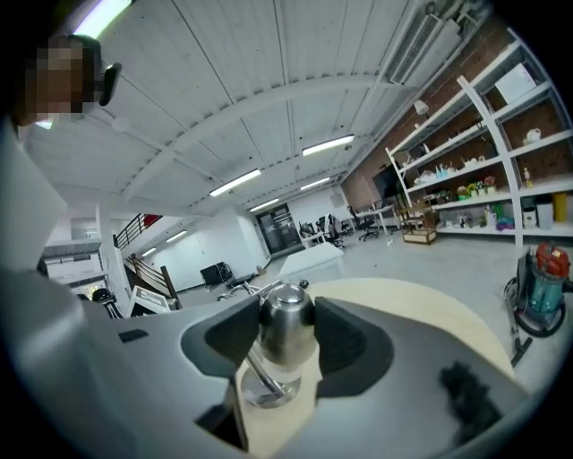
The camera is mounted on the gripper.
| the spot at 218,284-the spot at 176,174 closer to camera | spot at 176,174 |
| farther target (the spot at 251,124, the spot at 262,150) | spot at 262,150 |
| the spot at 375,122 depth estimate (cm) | 264 |
